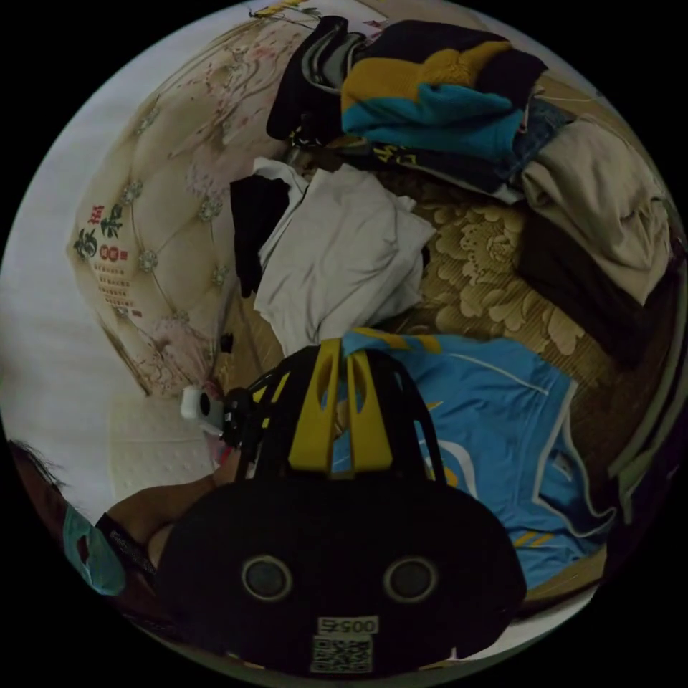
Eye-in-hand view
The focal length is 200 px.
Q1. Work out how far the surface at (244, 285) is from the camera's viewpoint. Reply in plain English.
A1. Somewhere near 67.3 centimeters.

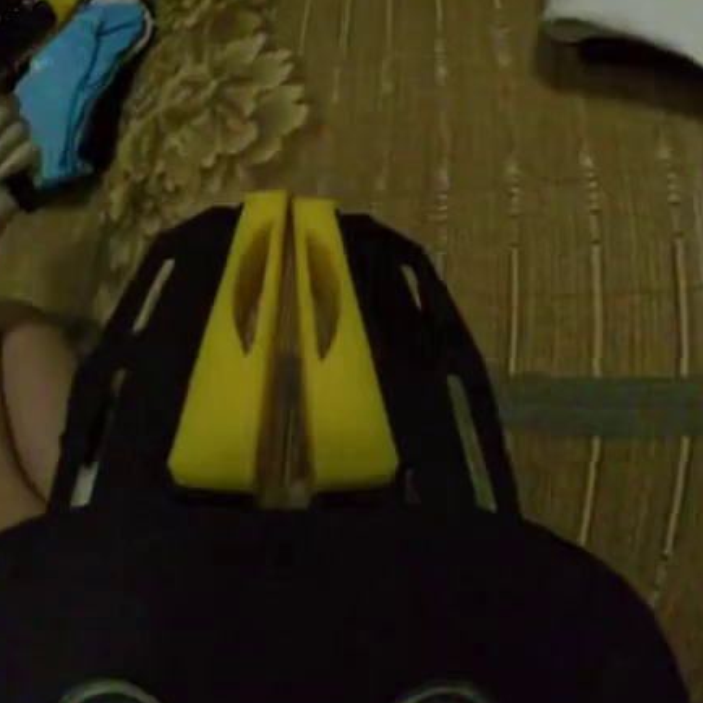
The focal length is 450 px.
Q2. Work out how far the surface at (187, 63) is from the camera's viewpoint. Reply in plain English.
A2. Somewhere near 62.1 centimeters.

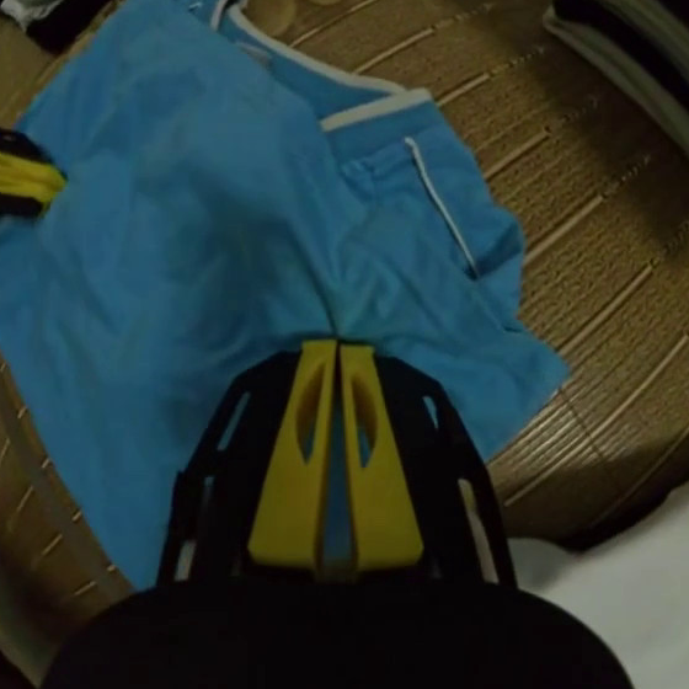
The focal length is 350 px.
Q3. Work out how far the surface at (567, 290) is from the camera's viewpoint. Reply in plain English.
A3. Somewhere near 21.0 centimeters.

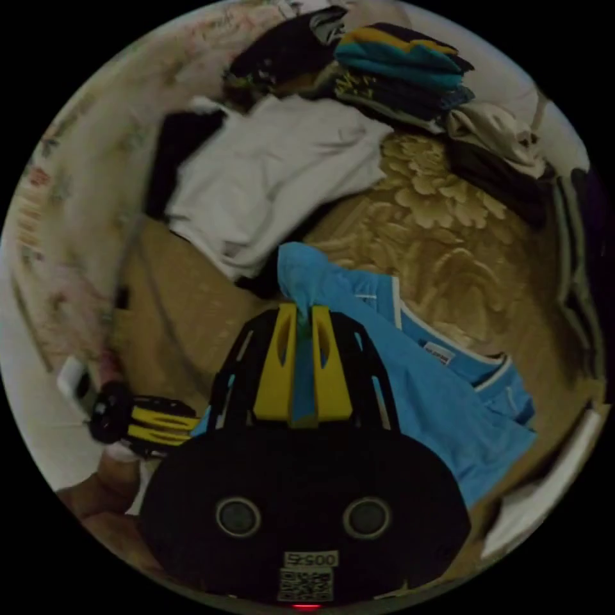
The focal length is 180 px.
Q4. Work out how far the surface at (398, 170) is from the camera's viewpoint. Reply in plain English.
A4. Somewhere near 26.0 centimeters.

